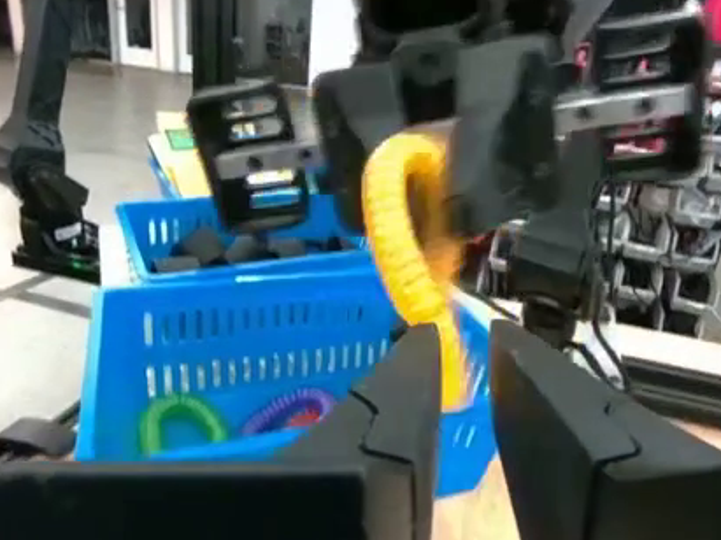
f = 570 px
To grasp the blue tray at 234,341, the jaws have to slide left.
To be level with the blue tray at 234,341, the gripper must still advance 131 millimetres.
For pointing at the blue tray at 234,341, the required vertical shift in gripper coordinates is down.
